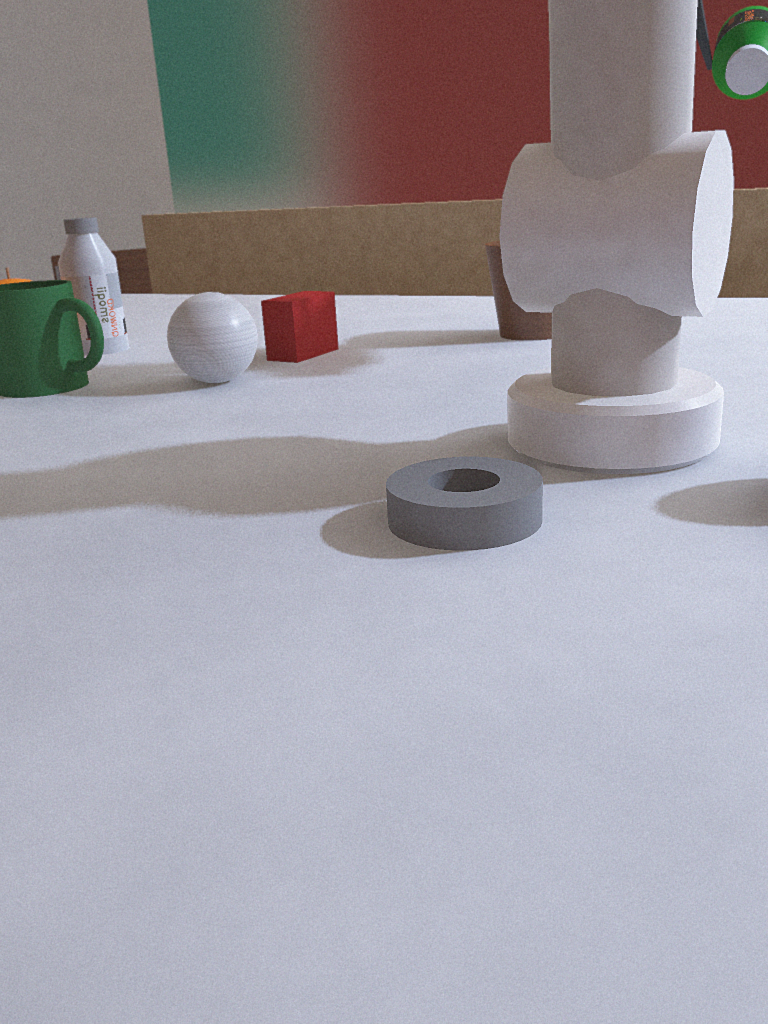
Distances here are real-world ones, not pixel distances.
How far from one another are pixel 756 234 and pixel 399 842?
107.6 cm

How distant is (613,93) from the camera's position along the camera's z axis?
40.1cm

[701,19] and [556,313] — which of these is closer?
[556,313]

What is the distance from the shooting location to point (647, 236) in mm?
408

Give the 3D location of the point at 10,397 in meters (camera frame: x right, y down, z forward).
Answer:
(-0.292, -0.089, 0.695)

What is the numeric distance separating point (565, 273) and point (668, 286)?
0.05 meters

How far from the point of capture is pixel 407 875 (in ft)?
0.65

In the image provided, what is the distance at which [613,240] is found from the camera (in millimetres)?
416

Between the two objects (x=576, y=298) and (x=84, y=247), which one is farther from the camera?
(x=84, y=247)

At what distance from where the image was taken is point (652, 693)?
10.31 inches

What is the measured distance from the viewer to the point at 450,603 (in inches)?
12.73

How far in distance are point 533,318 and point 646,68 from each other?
15.62 inches

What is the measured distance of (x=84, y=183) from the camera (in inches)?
201.92

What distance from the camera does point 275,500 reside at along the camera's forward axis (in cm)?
43.8

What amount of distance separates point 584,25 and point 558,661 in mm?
289

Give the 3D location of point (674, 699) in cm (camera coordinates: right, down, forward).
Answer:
(8.4, 5.4, 25.8)

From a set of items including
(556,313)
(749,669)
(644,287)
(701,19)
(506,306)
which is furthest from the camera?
(506,306)
